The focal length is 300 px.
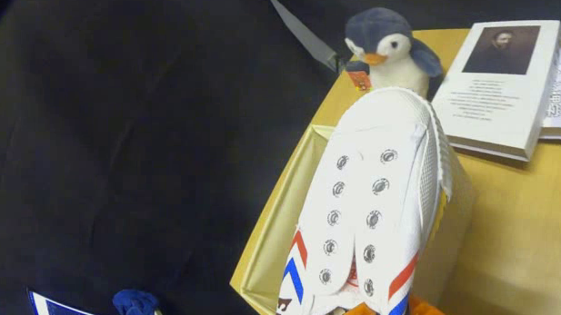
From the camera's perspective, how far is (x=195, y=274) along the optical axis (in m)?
1.017

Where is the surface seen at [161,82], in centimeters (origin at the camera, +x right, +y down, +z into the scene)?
(-39.2, -26.2, 85.7)

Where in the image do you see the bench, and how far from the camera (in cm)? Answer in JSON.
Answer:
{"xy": [556, 268], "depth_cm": 21.2}

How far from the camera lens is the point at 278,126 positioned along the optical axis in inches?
42.62

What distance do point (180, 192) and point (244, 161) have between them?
25.6cm

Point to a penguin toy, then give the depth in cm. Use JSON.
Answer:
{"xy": [387, 51], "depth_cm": 38.3}

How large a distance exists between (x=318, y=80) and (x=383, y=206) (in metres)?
1.056

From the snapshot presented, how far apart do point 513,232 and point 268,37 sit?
0.987 meters

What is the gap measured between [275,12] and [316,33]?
0.602 feet

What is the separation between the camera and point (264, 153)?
108.0 centimetres

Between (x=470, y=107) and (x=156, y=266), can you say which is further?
(x=156, y=266)

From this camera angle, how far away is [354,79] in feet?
1.761

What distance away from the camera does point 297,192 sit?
1.302ft

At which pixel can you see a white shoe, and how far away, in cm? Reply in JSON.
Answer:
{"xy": [370, 204], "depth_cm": 13.2}

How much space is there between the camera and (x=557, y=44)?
0.267 m

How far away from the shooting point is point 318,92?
1121mm

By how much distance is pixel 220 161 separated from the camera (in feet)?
3.322

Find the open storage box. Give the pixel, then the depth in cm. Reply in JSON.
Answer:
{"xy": [275, 222], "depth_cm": 37.9}

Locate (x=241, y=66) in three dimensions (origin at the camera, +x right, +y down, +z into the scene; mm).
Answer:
(-152, -343, 971)

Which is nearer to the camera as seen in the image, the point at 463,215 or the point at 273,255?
the point at 463,215
